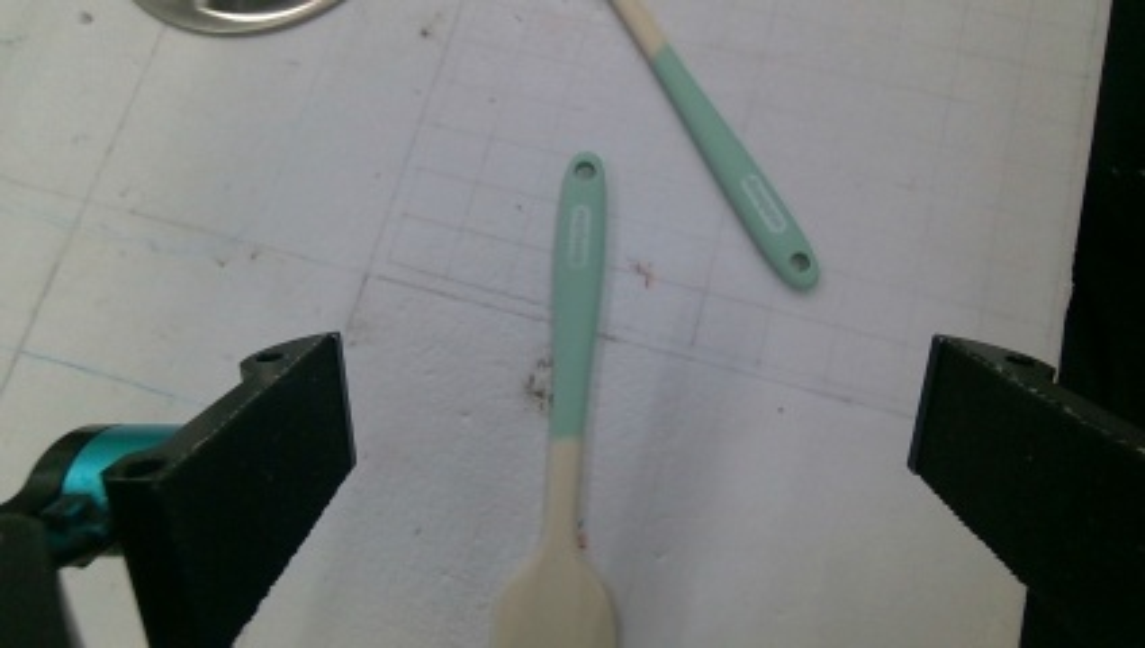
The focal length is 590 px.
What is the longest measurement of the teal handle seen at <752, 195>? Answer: 11.0cm
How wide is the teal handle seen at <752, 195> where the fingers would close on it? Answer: 1.6cm
